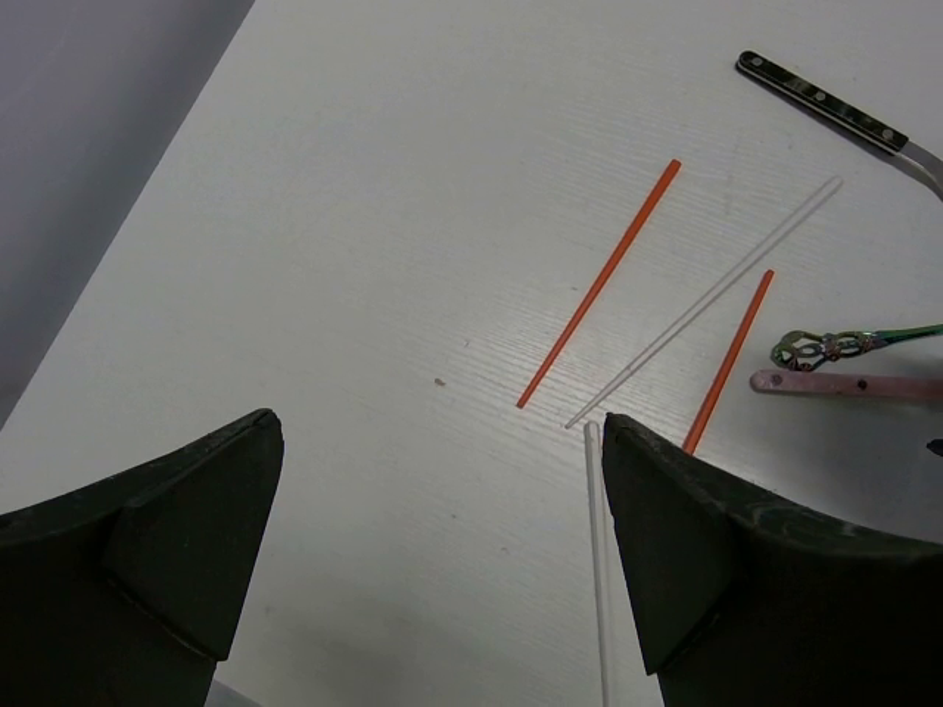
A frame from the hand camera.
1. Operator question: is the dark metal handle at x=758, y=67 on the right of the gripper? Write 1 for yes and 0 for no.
1
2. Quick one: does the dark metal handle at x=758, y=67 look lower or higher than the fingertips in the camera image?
higher
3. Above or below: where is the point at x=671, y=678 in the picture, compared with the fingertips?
below
